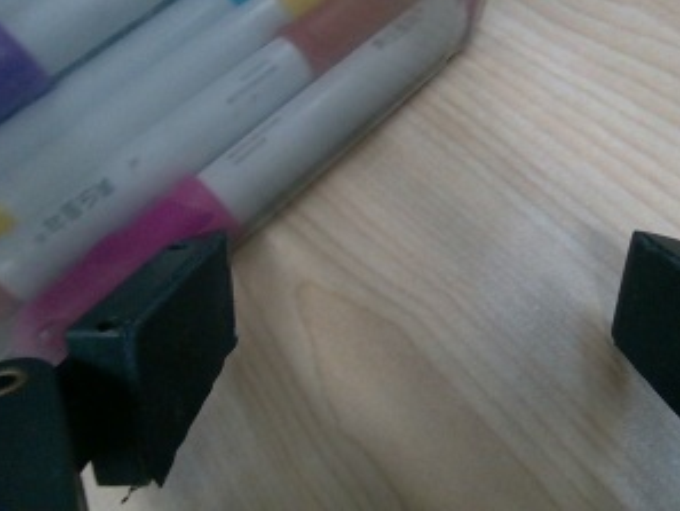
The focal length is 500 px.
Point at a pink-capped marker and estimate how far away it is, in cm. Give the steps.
Pixel: (218, 200)
Edge pixels: (223, 155), (265, 209)
Size in pixels = √((265 - 223)² + (209 - 155)²) = 68 px
True size ≈ 1.5 cm
Distance from the camera = focal length · true size / size in pixels = 500 · 1.5 / 68 = 11.0 cm
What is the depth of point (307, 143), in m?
0.115
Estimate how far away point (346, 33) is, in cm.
12.6
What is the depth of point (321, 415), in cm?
10.1
